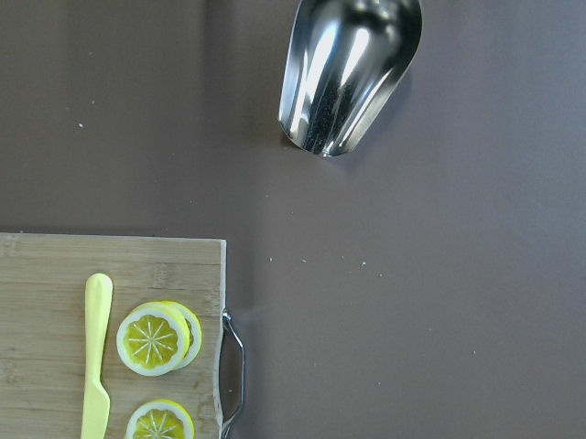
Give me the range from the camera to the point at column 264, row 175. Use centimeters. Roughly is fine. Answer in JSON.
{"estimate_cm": 37}

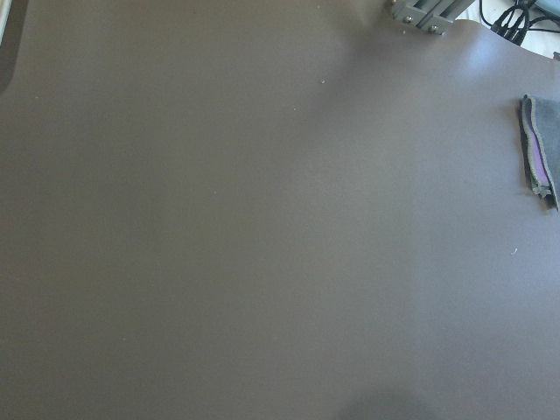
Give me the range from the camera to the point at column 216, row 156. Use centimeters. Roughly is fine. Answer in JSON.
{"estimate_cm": 34}

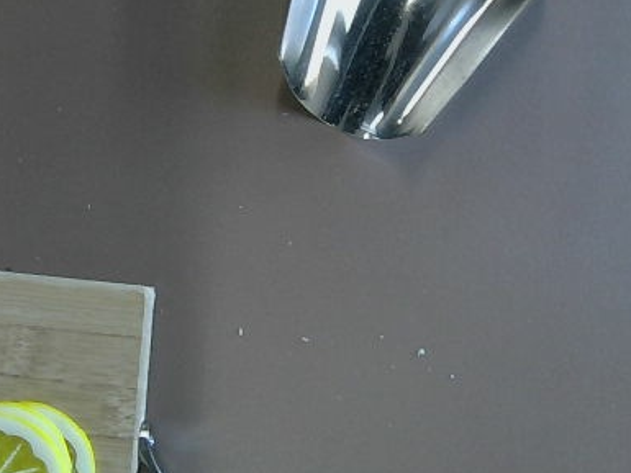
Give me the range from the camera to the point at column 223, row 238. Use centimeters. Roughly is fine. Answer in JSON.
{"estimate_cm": 33}

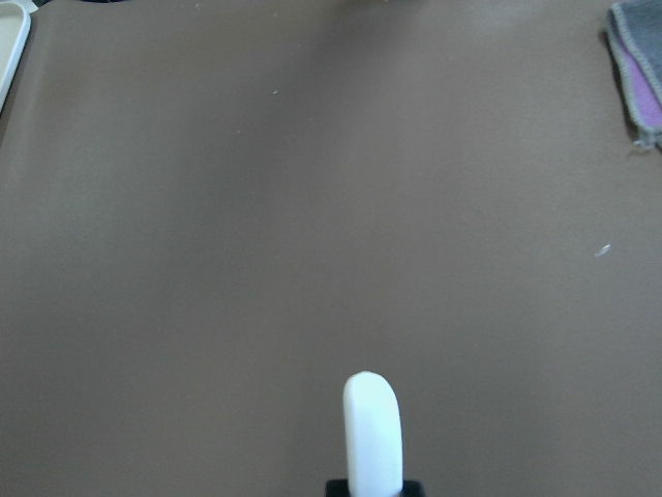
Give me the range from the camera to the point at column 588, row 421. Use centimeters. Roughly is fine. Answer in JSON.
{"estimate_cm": 26}

